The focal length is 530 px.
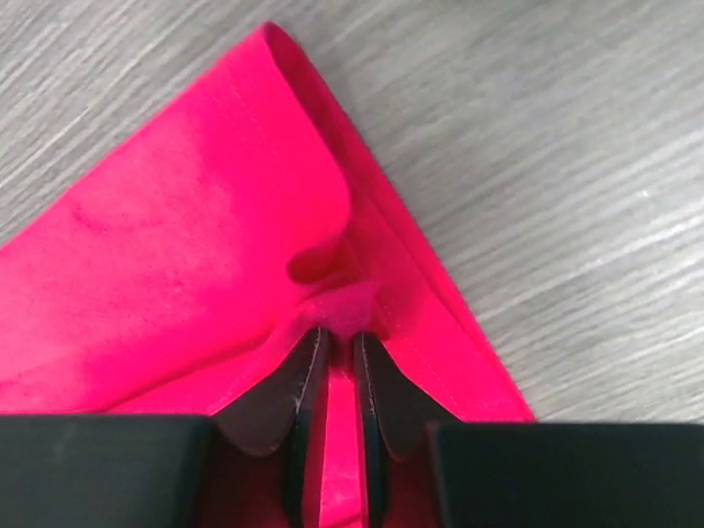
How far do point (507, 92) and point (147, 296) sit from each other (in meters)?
0.128

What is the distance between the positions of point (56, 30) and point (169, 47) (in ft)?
0.138

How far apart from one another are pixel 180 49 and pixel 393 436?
139 millimetres

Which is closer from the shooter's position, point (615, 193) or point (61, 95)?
point (615, 193)

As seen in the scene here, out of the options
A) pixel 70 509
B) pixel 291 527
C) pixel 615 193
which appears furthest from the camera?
pixel 615 193

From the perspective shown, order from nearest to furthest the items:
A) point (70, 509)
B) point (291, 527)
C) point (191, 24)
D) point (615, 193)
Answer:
point (70, 509)
point (291, 527)
point (615, 193)
point (191, 24)

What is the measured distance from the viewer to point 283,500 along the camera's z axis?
69 mm

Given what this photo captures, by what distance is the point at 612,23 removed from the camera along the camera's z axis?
13.3cm

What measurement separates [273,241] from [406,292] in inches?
1.70

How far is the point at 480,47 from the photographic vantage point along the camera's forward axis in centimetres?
14.2

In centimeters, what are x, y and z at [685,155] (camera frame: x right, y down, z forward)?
(8.5, -2.7, 13.4)

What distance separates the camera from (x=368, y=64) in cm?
15.0

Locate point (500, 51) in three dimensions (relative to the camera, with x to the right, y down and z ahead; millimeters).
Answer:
(39, -56, 141)

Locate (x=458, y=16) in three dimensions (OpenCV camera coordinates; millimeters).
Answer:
(28, -65, 142)

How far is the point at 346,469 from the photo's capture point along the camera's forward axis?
0.172m

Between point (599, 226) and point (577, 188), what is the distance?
0.012m

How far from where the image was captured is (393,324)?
0.159m

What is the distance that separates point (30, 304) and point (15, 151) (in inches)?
2.13

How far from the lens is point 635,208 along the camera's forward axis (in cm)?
13.9

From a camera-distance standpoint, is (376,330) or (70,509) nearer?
(70,509)

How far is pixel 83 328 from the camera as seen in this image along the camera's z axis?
0.608 ft

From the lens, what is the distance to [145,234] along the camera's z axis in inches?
6.75

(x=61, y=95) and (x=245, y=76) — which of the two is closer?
(x=245, y=76)
